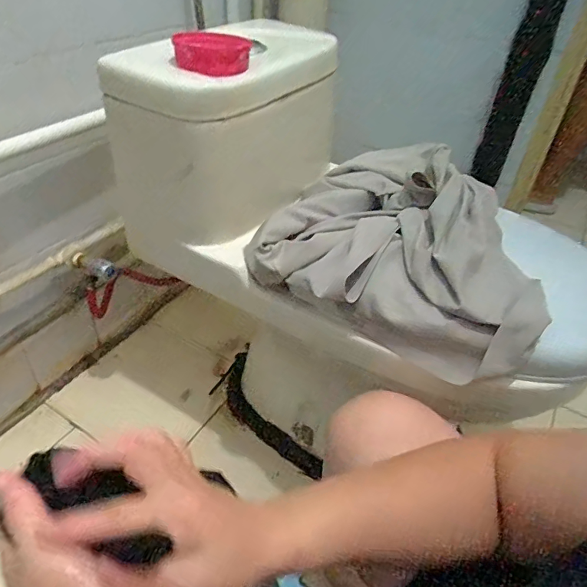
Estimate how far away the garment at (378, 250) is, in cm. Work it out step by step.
Edge pixels: (268, 217), (532, 352)
Physical size ≈ 39.2 cm
Size in the image = √((532 − 268)² + (352 − 217)²) = 297 px
Focal length ≈ 470 px
Depth = focal length × physical size ÷ size in the image = 470 × 39.2 ÷ 297 = 62.0 cm
